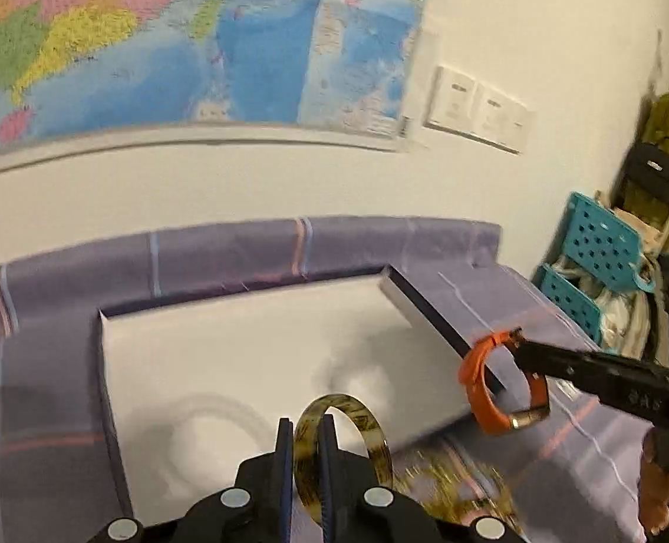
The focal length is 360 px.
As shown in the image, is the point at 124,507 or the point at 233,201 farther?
the point at 233,201

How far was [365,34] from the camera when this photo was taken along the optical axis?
0.336 m

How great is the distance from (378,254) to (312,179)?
0.463 ft

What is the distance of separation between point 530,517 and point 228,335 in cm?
29.4

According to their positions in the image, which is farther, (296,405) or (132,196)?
(132,196)

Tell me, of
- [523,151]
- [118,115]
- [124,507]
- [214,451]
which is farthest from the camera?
[523,151]

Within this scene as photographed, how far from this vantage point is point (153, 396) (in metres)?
0.226

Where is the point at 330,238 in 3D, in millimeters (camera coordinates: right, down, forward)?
(-4, -41, 440)

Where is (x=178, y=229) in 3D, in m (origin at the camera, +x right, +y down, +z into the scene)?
(-0.159, -0.049, 0.350)

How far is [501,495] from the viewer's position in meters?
0.218

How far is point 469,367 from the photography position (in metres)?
0.188

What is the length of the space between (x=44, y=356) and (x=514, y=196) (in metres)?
0.756

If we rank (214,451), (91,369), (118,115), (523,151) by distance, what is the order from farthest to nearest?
(523,151) > (118,115) > (91,369) > (214,451)

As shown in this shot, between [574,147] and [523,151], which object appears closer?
[523,151]

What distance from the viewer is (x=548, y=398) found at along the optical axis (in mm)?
196

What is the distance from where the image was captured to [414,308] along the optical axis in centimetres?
37.0

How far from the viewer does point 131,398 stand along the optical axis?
0.218 meters

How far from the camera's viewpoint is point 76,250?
0.956 feet

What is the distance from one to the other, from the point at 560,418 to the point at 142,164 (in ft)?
1.592

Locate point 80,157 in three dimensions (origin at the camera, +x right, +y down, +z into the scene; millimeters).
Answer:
(-224, -117, 260)

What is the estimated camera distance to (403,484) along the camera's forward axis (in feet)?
0.701

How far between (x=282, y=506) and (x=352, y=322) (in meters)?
0.283

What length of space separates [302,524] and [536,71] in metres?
0.700
